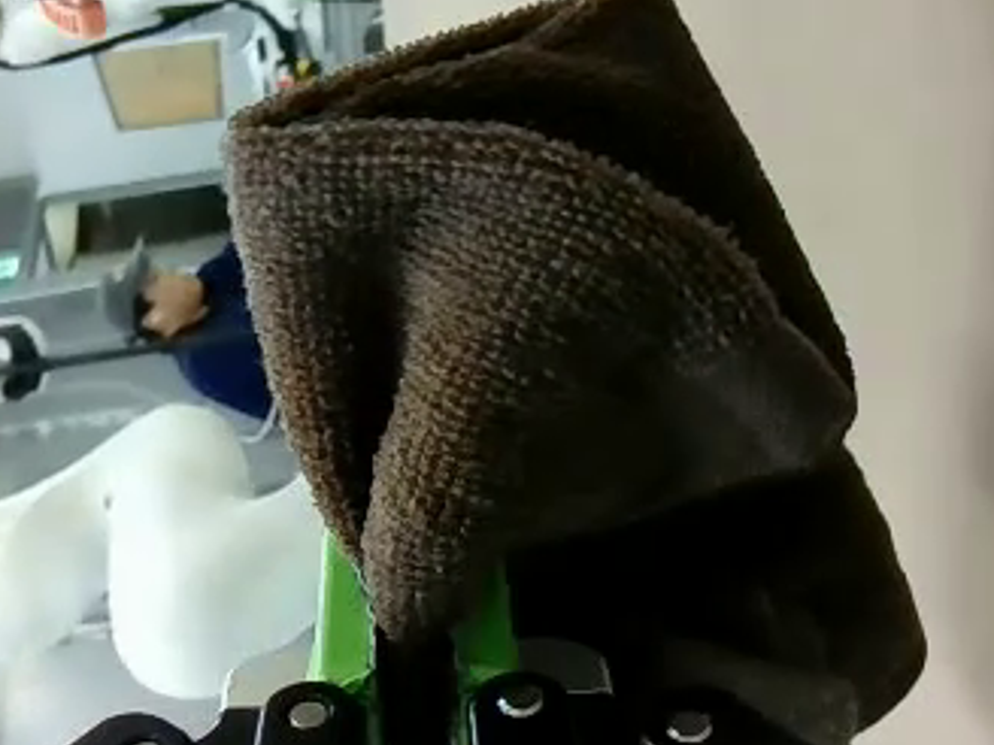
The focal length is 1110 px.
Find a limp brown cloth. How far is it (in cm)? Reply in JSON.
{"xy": [559, 361], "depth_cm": 11.7}
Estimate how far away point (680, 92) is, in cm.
14.0
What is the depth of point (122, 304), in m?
2.594
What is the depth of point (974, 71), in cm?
19.5
